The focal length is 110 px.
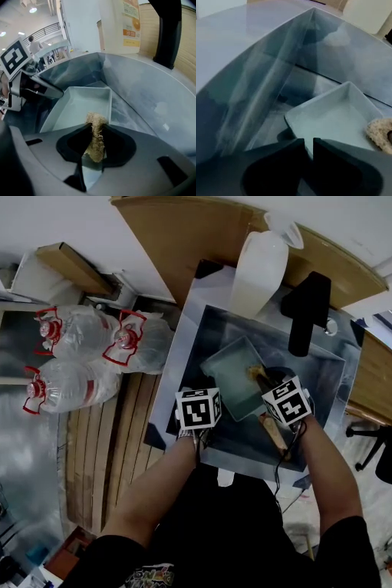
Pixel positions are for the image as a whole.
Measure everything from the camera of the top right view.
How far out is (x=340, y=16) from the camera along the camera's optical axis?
0.506ft

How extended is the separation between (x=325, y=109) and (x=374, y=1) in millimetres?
199

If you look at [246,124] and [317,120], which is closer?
[246,124]

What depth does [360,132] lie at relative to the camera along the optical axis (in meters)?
0.181

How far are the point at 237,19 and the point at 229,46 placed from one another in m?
0.034

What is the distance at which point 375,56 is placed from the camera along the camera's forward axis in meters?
0.171

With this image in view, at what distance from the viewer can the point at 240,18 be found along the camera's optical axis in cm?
6.0

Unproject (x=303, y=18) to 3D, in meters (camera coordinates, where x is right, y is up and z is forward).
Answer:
(0.009, 0.097, 0.115)

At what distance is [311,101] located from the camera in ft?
0.490

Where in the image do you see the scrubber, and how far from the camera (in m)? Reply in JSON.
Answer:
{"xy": [383, 132], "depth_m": 0.138}

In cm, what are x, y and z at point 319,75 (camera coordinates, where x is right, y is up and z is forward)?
(6.2, 5.5, 25.6)

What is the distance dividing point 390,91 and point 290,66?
0.824ft

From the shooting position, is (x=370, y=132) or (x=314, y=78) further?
(x=314, y=78)

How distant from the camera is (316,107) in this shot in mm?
161

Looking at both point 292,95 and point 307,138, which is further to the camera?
point 292,95

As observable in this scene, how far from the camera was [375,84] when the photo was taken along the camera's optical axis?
0.719 ft

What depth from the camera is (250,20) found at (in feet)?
0.201

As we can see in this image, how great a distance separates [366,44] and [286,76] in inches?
6.35
